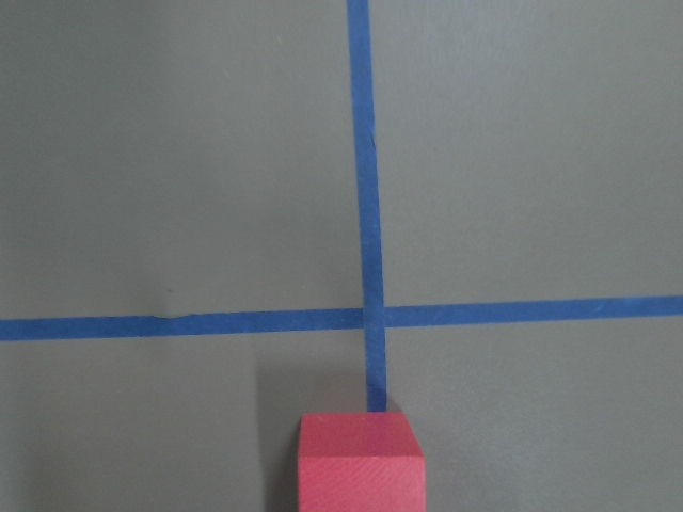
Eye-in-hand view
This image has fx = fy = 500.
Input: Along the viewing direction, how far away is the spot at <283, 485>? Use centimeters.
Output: 23.8 centimeters
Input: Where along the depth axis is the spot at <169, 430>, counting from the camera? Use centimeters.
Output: 23.5 centimeters
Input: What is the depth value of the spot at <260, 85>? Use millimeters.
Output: 231 millimeters
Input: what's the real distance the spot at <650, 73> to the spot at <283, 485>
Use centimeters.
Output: 26.6 centimeters
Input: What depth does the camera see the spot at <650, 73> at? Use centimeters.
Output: 23.8 centimeters
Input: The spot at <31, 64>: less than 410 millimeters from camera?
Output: yes
